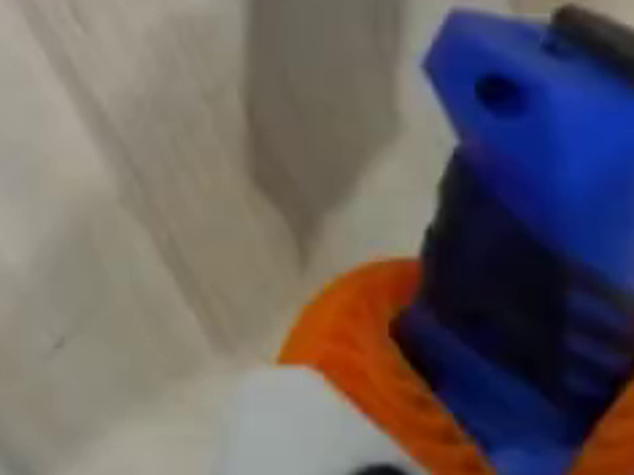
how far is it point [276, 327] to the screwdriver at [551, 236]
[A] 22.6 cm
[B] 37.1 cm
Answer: [A] 22.6 cm
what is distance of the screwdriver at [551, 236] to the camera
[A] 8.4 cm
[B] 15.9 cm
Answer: [B] 15.9 cm
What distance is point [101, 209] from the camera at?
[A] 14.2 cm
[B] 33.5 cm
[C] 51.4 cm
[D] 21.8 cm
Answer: [B] 33.5 cm
